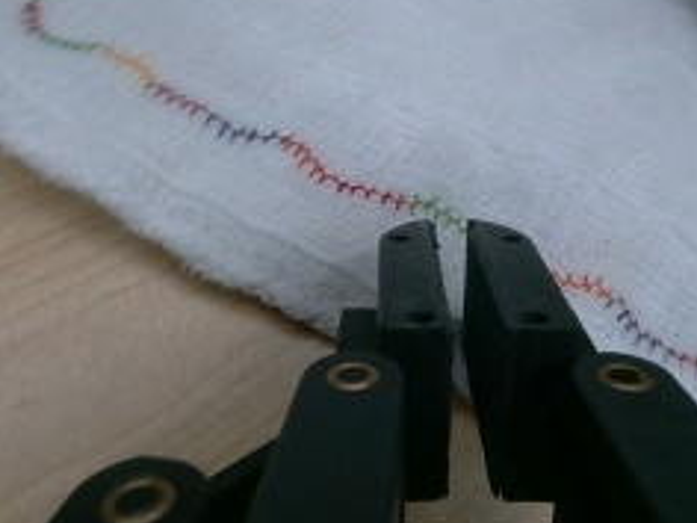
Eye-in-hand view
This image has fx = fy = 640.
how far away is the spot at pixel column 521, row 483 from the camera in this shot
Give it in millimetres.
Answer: 83 millimeters
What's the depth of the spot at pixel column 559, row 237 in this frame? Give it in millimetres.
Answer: 169 millimeters
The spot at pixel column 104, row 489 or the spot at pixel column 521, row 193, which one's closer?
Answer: the spot at pixel column 104, row 489
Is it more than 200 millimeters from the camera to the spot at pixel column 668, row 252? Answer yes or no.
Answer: no
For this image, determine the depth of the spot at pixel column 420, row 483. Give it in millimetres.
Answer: 81 millimeters
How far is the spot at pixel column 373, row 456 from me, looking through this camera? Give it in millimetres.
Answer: 61 millimeters
